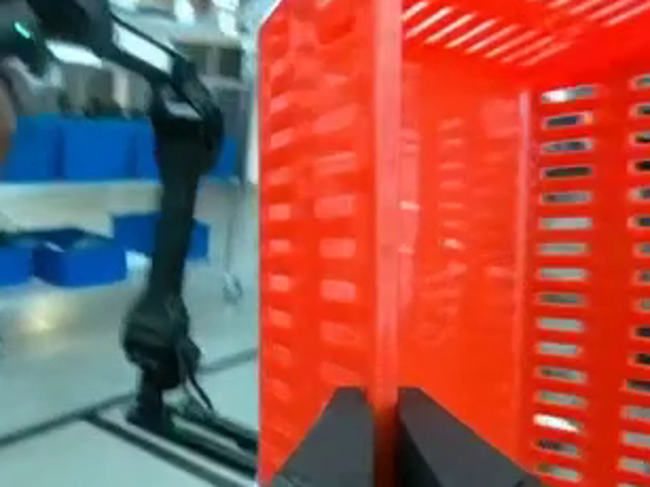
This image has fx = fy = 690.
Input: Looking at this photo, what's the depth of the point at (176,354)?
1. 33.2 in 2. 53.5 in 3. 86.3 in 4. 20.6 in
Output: 1
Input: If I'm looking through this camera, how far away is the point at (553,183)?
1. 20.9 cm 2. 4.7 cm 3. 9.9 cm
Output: 1
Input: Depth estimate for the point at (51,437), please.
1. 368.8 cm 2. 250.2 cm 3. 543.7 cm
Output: 2
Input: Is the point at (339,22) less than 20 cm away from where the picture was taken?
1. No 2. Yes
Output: 2
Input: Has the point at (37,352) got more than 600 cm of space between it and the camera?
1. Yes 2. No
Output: 2
